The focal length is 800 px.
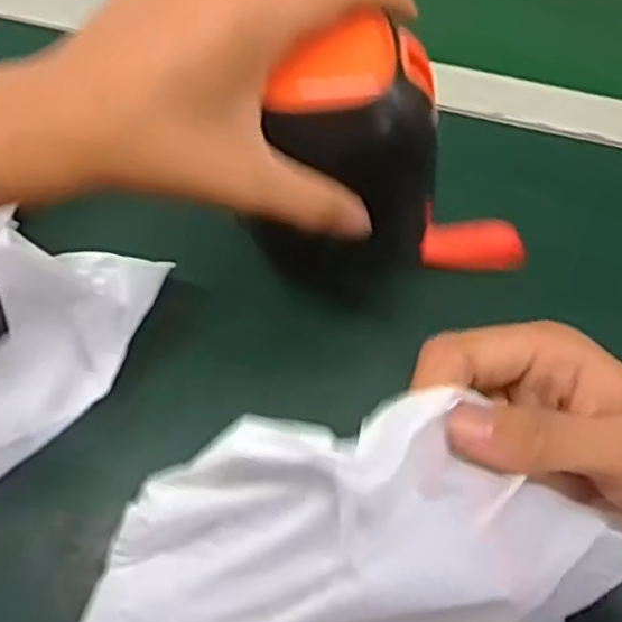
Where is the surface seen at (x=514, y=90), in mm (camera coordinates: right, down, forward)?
(141, -155, 545)

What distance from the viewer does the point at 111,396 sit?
0.43 meters

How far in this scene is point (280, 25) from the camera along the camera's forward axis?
0.924 ft

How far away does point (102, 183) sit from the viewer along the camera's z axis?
11.20 inches

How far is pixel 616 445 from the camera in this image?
0.861 feet

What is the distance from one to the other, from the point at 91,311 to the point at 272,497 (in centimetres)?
23.6

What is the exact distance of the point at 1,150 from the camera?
0.886ft

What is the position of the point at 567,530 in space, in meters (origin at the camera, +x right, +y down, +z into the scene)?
(0.086, 0.073, 0.276)

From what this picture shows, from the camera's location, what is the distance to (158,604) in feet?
0.80

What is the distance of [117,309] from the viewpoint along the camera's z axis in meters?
0.43

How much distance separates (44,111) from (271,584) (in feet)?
0.56

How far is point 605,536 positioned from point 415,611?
76 millimetres

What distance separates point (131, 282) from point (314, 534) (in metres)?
0.25

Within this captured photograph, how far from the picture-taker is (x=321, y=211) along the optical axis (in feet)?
1.04

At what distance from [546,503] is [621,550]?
0.04 m

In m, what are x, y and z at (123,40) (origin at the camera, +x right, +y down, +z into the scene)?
(-0.067, -0.096, 0.278)

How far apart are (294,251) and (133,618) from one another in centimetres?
20.0

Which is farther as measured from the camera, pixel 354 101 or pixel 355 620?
pixel 354 101

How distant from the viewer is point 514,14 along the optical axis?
757mm
